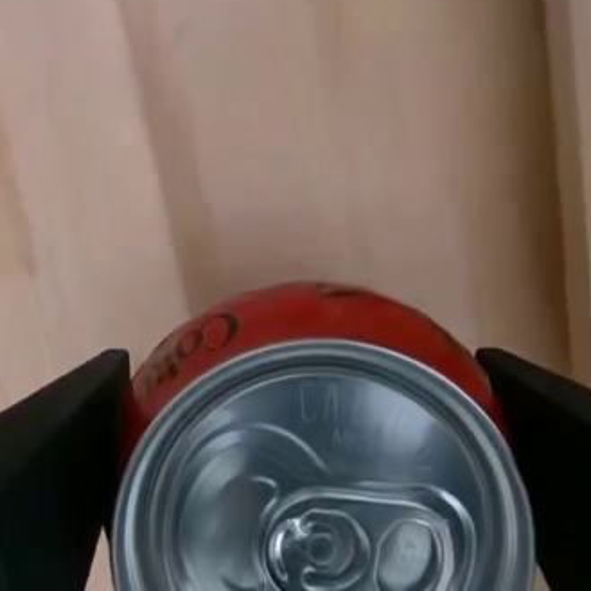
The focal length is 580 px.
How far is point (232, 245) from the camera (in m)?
0.186
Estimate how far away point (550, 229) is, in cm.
18.6
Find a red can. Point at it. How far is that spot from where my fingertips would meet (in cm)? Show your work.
Where the fingertips would meet: pixel (311, 371), depth ≈ 10.9 cm
Red can: pixel (320, 476), depth ≈ 7.7 cm
Forward = object depth - fingertip depth = 7.7 - 10.9 = -3.2 cm
Right of the fingertips ≈ -0.2 cm
Down from the fingertips ≈ 0.9 cm
Distance = sqrt(forward^2 + right^2 + down^2) = sqrt((-3.2)^2 + (-0.2)^2 + 0.9^2) = 3.3 cm
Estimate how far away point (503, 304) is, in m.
0.187
